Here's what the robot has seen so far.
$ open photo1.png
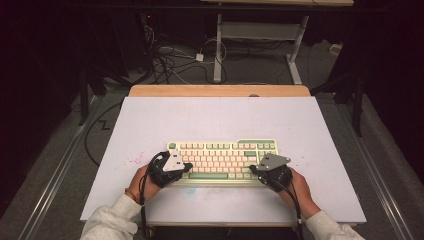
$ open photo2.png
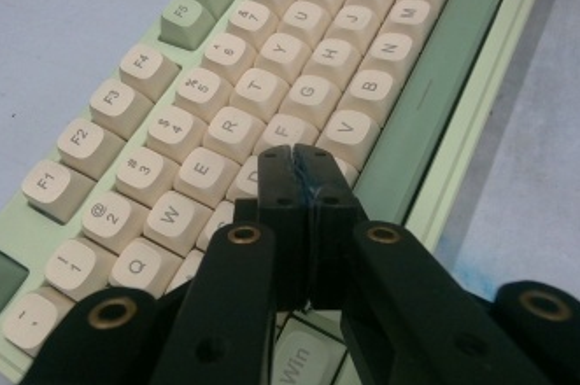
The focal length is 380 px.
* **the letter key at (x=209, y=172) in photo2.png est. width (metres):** 0.017
